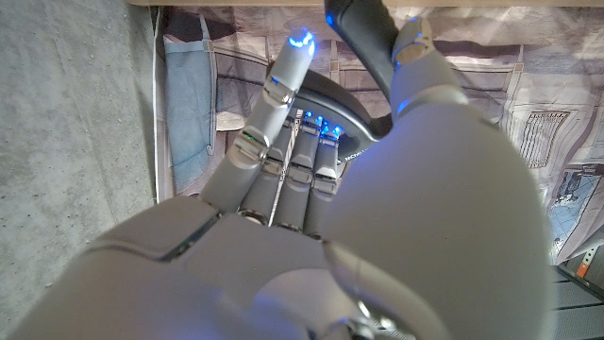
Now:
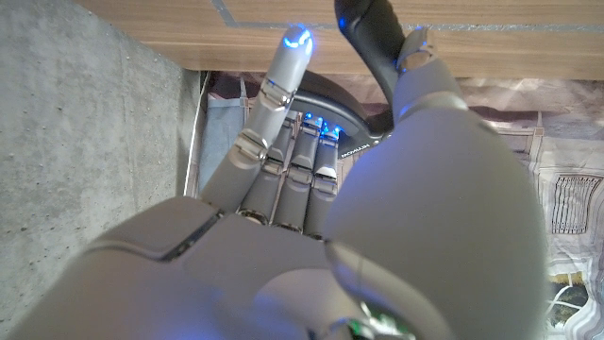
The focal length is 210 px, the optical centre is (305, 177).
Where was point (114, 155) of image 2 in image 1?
[60, 113]
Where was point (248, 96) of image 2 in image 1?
[212, 38]
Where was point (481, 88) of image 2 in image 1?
[467, 19]
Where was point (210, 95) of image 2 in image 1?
[166, 38]
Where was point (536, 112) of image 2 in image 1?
[518, 46]
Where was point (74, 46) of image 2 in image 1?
out of view
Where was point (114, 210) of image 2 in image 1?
[76, 174]
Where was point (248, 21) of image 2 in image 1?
out of view
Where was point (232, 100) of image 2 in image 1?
[194, 43]
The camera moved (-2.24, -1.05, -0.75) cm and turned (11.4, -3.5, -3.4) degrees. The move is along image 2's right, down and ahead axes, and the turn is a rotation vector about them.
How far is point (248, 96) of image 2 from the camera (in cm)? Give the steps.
Match in image 1: (212, 38)
Lens distortion: small, but non-square pixels can throw off triangulation
Depth by eye ≈ 64.0 cm
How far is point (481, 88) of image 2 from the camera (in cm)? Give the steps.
Match in image 1: (467, 19)
Lens distortion: small, but non-square pixels can throw off triangulation
Depth by eye ≈ 61.4 cm
